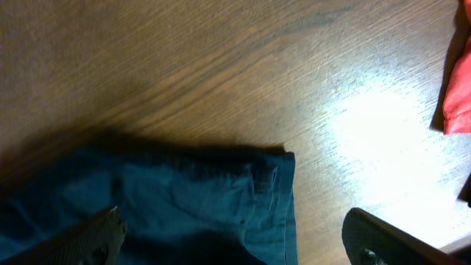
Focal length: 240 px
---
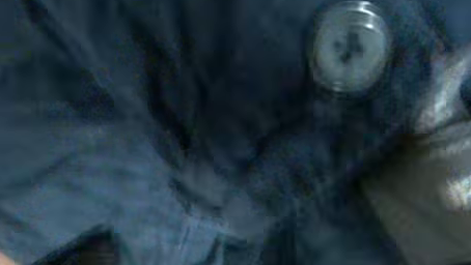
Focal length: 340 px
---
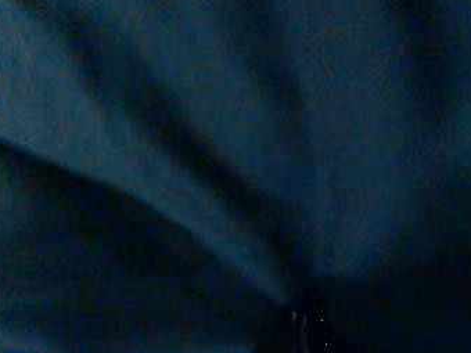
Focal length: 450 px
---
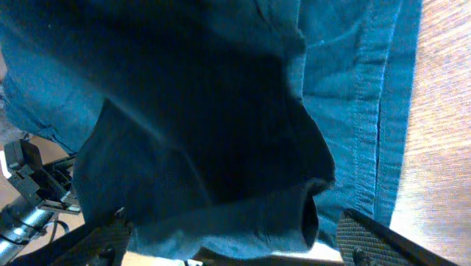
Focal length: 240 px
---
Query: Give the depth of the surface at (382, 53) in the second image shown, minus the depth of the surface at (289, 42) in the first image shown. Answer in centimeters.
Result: -7.4 cm.
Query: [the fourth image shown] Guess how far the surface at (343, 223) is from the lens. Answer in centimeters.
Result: 9.1 cm.
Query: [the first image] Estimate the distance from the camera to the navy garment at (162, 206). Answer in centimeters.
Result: 18.8 cm.
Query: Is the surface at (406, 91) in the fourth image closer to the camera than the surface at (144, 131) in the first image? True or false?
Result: True.
